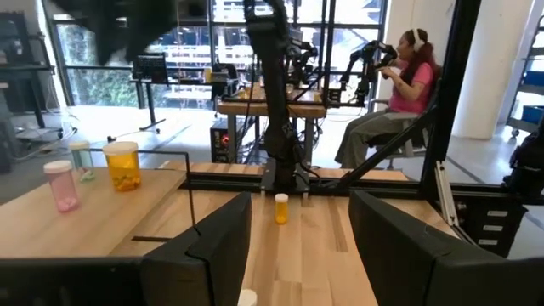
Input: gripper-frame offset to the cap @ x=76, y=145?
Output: Left 0.307 m, down 0.070 m and forward 0.291 m.
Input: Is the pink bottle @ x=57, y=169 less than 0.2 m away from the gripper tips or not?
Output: No.
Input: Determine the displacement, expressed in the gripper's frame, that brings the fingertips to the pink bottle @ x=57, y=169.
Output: Left 0.272 m, down 0.072 m and forward 0.204 m.
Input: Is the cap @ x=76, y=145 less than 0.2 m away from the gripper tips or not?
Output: No.
